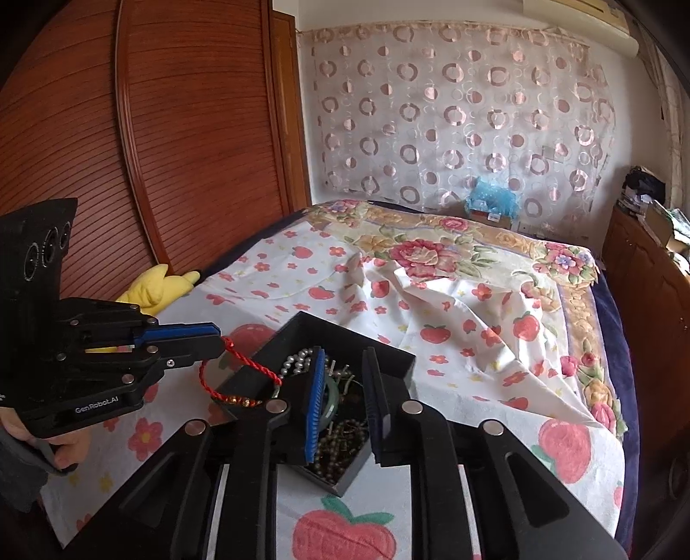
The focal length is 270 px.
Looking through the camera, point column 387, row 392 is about 90mm away.
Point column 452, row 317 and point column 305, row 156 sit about 1974mm from each other.
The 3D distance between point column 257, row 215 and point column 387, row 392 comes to 1195mm.
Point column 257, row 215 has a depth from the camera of 1144mm.
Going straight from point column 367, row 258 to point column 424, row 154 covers 1224mm.
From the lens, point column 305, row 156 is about 2065mm away.
